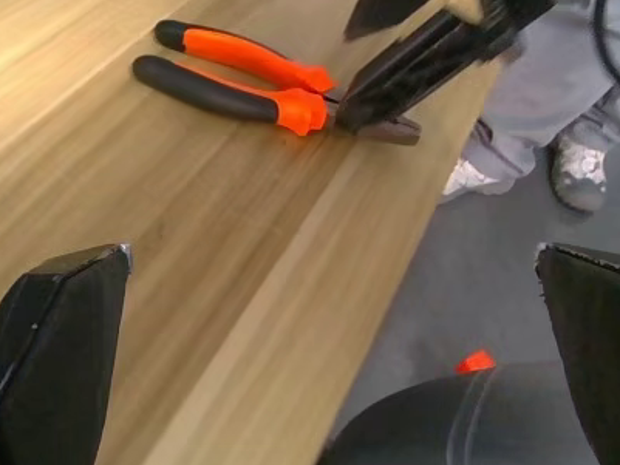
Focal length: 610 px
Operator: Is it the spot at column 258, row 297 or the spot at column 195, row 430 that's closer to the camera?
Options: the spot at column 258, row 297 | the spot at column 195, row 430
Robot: the spot at column 195, row 430
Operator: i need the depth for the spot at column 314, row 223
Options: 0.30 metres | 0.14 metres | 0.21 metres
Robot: 0.30 metres
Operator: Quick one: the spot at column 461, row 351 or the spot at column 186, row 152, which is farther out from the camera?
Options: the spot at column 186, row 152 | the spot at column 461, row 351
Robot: the spot at column 461, row 351
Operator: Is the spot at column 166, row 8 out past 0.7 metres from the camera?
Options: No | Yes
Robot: No
